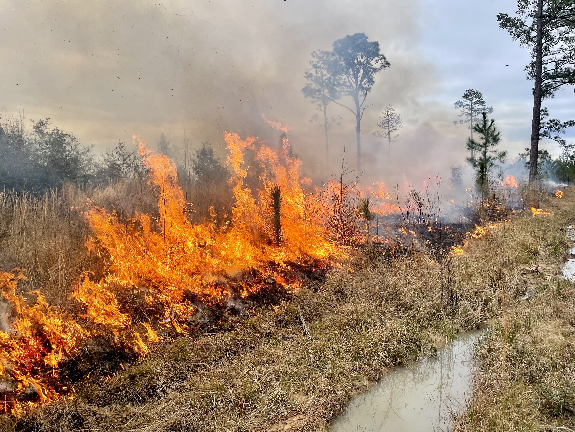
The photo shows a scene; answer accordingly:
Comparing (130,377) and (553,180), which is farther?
(553,180)

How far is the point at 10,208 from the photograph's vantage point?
6.10 metres

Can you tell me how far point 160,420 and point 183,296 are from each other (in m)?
2.67

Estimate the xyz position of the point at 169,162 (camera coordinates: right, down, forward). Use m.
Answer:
(-2.82, -1.28, 7.05)

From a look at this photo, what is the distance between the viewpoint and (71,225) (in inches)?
247

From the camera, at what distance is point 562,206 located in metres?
15.7

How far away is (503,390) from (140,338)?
489 cm

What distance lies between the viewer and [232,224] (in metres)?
8.30

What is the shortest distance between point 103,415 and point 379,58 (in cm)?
2317

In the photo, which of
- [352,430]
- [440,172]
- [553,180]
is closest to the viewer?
[352,430]

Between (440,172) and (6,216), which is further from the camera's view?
(440,172)

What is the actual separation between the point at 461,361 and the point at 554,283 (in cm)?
347

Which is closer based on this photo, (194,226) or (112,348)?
(112,348)

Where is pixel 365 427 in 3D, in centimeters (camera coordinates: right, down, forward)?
(86, 232, 324)

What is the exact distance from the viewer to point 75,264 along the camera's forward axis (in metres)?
5.45

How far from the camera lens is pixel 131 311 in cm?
505

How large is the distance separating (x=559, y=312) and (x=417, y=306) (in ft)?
7.01

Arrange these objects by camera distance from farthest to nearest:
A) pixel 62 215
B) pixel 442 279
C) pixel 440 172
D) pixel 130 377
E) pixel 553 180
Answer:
pixel 553 180, pixel 440 172, pixel 62 215, pixel 442 279, pixel 130 377

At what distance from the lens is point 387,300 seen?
236 inches

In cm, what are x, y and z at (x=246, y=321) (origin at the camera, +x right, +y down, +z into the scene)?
(-77, 199, 558)

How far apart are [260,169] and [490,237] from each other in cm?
871

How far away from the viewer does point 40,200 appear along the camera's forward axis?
721 cm

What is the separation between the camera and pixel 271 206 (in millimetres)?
8320
